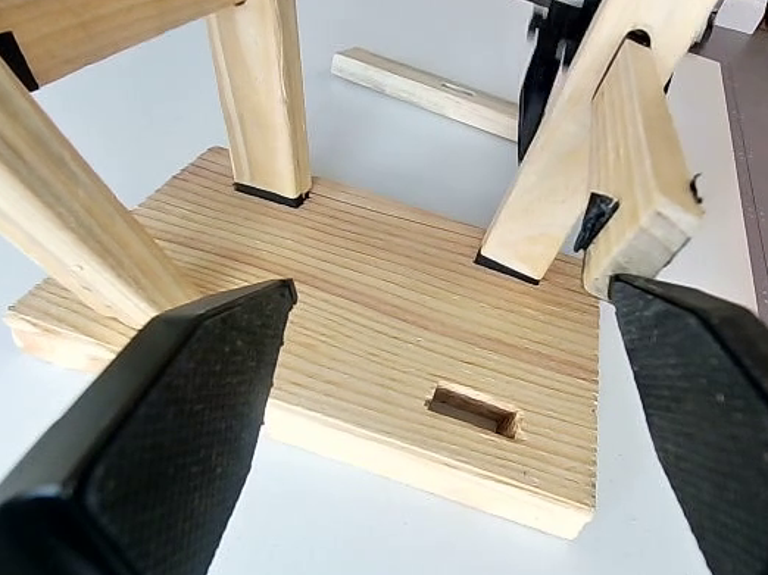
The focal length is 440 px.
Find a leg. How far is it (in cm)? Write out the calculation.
Position in the image: (255, 38)
Edge pixels: (212, 44), (297, 35)
Size in pixels = √((297 - 212)² + (44 - 35)²) = 85 px
Physical size ≈ 3.6 cm
Distance = focal length × physical size / size in pixels = 440 × 3.6 / 85 = 18.6 cm
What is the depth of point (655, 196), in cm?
8.9
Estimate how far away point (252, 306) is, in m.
0.084
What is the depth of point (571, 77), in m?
0.169
